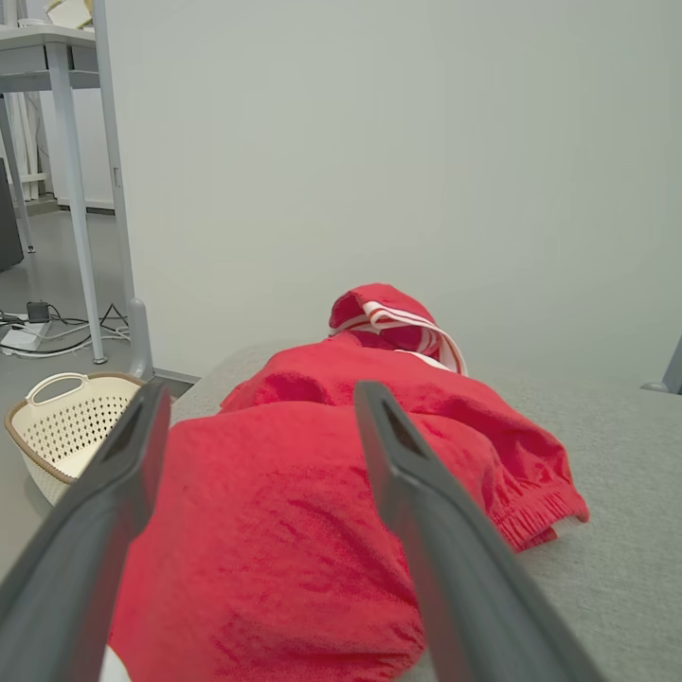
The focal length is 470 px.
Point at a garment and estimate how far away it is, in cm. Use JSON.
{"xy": [310, 502], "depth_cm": 17.8}
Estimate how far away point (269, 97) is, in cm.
74.0
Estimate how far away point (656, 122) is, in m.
0.578
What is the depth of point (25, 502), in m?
0.854
